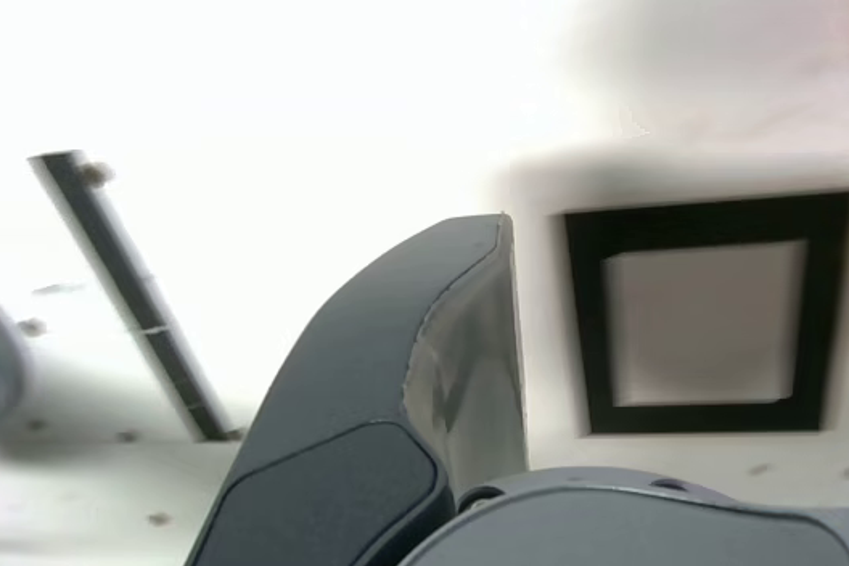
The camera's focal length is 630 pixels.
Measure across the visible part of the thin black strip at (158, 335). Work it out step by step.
True size ≈ 14.6 cm
Opposite edges: (52, 152), (218, 439)
Size in pixels = sqrt((218 - 52)^2 + (439 - 152)^2) = 332 px
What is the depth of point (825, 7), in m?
0.167
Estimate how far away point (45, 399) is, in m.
0.306
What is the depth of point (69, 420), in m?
0.312
